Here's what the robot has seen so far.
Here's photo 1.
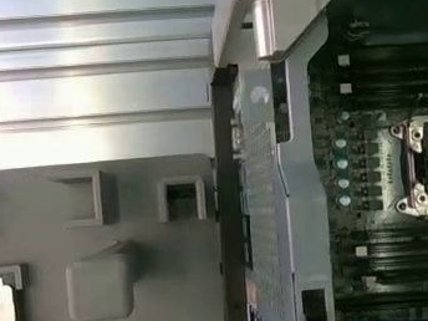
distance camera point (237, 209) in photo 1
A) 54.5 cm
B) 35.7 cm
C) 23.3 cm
B
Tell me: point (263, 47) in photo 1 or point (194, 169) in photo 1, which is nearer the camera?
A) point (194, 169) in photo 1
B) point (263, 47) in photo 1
B
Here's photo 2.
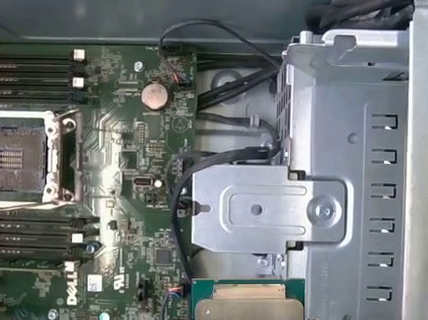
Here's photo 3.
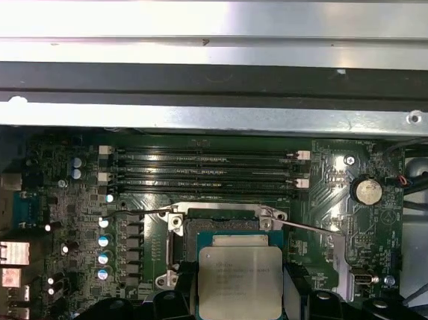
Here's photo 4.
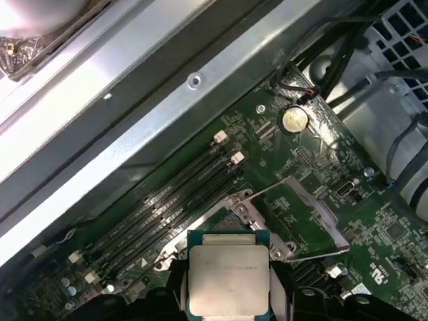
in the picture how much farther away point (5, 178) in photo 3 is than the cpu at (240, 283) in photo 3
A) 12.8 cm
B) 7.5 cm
B
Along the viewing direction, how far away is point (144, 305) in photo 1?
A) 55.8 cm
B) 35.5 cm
B
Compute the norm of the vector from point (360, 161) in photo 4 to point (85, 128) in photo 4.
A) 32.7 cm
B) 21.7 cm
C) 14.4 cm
B
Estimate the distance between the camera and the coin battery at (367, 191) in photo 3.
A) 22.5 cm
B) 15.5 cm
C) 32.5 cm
A
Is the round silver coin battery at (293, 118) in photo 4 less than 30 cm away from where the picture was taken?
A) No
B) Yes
B
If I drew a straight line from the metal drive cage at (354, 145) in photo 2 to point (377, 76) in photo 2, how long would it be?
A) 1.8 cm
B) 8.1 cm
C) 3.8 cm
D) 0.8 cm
C
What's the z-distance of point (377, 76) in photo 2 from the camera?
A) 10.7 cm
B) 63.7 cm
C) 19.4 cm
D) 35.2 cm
C
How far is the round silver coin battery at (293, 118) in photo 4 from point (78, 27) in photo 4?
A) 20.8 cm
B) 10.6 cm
A
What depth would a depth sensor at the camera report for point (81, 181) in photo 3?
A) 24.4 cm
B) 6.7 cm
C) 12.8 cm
A
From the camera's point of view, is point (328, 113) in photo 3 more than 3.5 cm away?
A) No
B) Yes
B
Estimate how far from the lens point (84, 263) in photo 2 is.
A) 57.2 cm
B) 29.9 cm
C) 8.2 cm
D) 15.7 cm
B
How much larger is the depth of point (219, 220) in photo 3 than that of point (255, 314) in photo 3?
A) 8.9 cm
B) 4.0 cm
A
